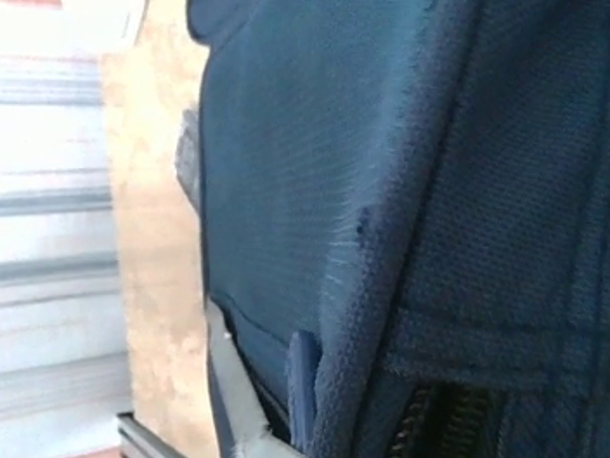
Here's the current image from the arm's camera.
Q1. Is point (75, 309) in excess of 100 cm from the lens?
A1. no

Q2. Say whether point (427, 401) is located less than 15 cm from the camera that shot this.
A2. yes

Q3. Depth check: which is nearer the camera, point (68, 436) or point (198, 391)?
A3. point (198, 391)

